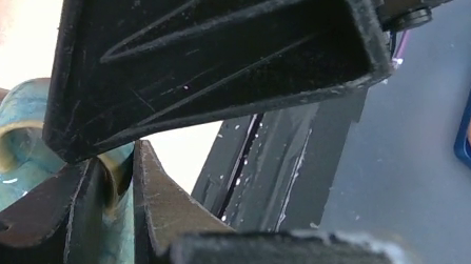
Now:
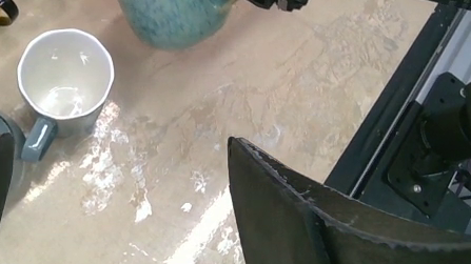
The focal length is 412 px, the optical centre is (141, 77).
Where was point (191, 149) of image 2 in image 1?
hidden
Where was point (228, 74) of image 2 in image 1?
out of view
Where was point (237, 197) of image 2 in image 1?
on the gripper
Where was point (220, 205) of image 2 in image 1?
hidden
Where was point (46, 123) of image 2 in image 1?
out of view
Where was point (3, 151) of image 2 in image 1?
on the gripper
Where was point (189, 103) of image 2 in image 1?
hidden
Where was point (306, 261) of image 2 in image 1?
on the gripper
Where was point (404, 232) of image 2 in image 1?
on the gripper
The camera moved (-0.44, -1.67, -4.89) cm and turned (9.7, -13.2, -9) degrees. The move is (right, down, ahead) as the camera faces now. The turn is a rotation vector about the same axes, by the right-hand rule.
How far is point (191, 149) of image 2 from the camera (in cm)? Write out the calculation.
Same point in image 1: hidden, so can't triangulate
Estimated depth ≈ 46.6 cm
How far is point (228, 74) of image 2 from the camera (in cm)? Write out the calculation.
Same point in image 1: out of view, so can't triangulate
Estimated depth ≈ 50.9 cm
